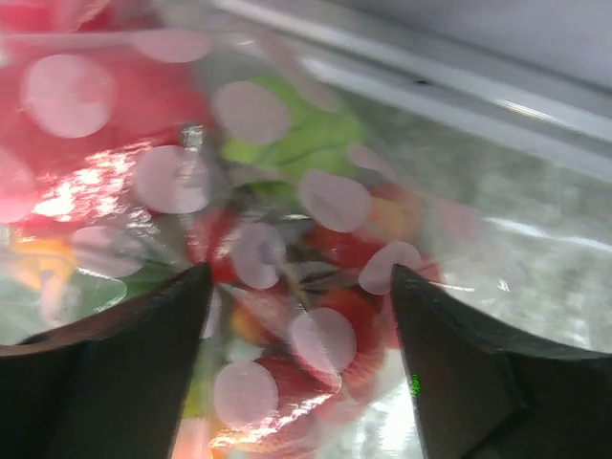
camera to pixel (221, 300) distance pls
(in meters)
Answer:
0.14 meters.
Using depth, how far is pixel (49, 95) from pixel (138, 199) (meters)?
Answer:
0.05 meters.
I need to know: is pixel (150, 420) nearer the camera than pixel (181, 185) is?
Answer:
Yes.
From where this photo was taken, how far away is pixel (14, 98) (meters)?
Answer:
0.13 meters.
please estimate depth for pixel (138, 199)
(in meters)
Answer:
0.13 meters.
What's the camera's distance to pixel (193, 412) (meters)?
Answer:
0.14 meters.
